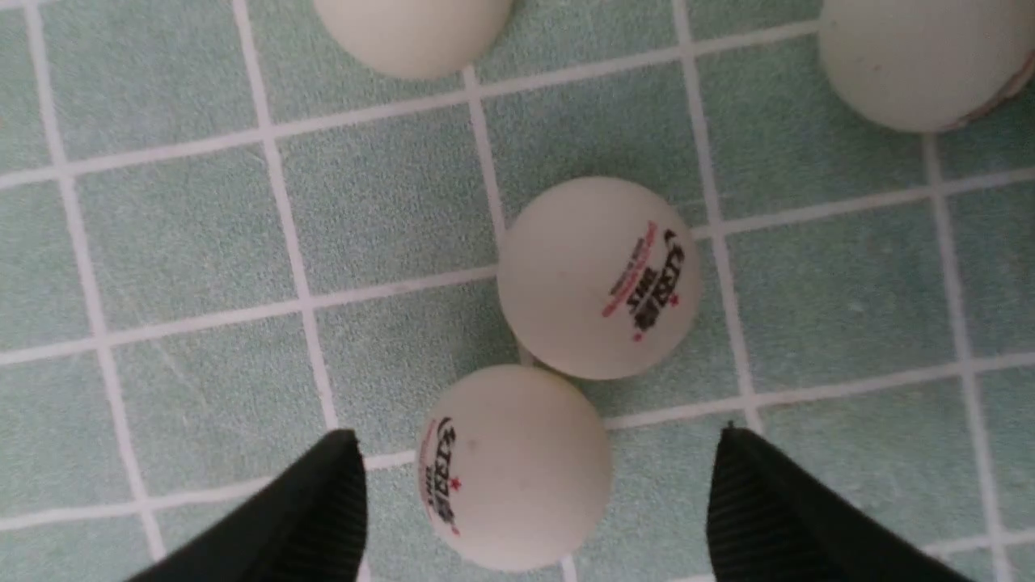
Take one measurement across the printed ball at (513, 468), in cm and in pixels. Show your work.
Real size ≈ 3.7 cm
Endpoints: (418, 468), (611, 468)
Size in the image = 611 − 418 = 193 px
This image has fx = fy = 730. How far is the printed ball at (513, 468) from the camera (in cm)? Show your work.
Depth = focal length × real size / size in the image = 730 × 3.7 / 193 = 14.0 cm
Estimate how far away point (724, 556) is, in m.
0.109
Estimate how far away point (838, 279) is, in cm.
16.1
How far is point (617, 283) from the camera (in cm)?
12.6
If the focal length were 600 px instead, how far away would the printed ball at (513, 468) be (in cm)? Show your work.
Depth = focal length × real size / size in the image = 600 × 3.7 / 193 = 11.5 cm
